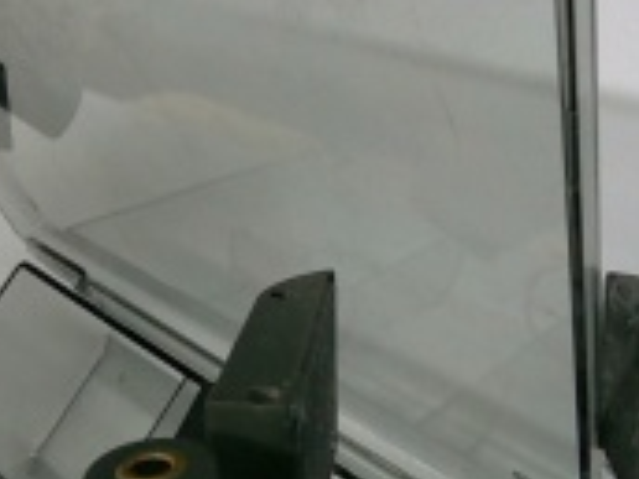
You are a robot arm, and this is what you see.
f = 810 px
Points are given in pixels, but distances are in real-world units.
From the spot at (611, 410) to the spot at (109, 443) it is 187 millimetres.
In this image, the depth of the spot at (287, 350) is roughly 83 millimetres.
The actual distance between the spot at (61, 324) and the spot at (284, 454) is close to 195 millimetres.
